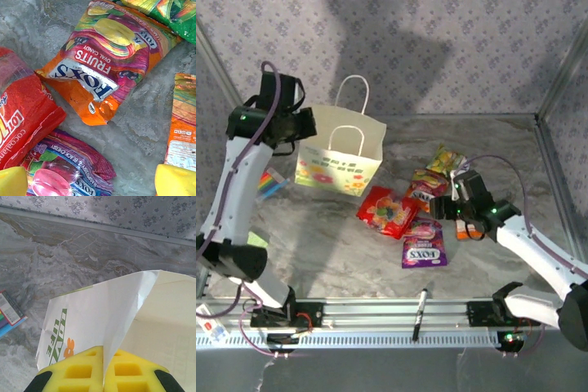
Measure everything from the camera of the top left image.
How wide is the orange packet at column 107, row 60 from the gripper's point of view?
0.145m
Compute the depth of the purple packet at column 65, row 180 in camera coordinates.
0.188m
